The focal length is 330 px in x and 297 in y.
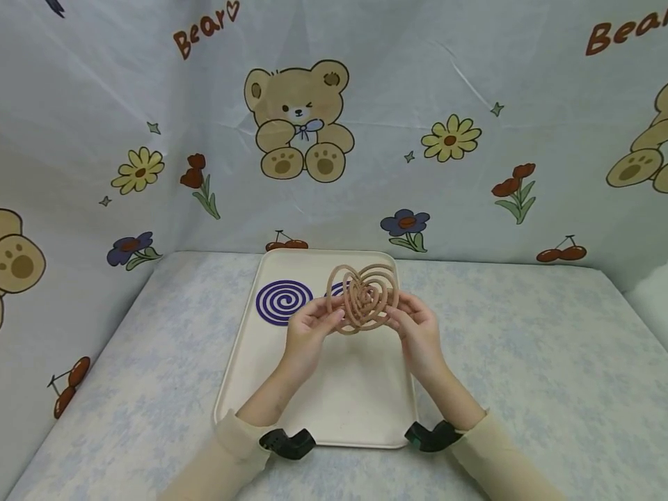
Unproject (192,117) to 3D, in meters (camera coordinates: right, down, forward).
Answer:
(-0.250, -0.263, 0.577)

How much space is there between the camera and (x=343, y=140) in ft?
1.837

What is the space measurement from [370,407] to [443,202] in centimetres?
42.2

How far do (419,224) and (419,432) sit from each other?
0.417 m

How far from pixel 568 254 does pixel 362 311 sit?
1.824ft

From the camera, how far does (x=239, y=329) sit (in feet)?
1.995

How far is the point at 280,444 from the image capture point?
0.399 m

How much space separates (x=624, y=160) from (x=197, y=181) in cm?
77.7

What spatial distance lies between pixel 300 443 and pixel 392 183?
18.52 inches

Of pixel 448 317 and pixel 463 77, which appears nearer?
pixel 463 77

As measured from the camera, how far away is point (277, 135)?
0.534 m

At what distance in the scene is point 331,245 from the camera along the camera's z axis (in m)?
0.747

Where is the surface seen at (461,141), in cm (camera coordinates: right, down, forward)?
(20.4, -19.3, 52.3)

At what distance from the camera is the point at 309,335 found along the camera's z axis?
0.433m

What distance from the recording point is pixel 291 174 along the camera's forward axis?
24.11 inches

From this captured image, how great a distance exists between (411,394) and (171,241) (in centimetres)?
60.2

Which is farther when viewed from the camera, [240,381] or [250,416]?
[240,381]

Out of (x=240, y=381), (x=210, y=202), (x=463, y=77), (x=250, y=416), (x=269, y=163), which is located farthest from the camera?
(x=210, y=202)

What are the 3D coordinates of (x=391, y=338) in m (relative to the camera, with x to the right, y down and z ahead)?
(0.105, 0.177, 0.593)

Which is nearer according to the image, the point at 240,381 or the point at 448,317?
the point at 240,381

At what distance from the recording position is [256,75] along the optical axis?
1.548 ft

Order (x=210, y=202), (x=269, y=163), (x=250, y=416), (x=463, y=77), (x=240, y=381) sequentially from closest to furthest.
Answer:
1. (x=250, y=416)
2. (x=463, y=77)
3. (x=240, y=381)
4. (x=269, y=163)
5. (x=210, y=202)

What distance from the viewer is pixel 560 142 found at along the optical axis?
21.29 inches
